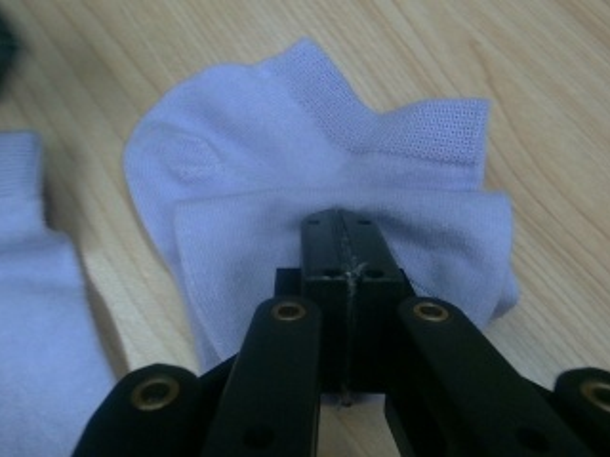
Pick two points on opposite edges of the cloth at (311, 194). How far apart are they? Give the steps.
Actual size ≈ 8.4 cm
Opposite edges: (144, 221), (483, 168)
Size in pixels = sqrt((483 - 144)^2 + (221 - 168)^2) = 343 px
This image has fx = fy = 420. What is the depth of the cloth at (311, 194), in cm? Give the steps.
Distance from the camera = focal length * actual size / size in pixels = 420 * 8.4 / 343 = 10.3 cm
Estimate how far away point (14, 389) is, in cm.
9.6
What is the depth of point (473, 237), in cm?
8.7
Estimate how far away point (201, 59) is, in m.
0.134
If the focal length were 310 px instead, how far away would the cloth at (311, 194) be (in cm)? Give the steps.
Distance from the camera = focal length * actual size / size in pixels = 310 * 8.4 / 343 = 7.6 cm
